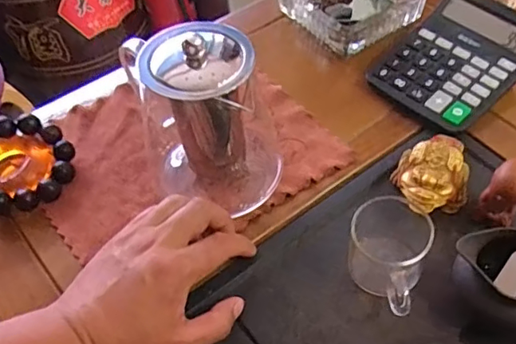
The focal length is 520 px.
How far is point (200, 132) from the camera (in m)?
0.37
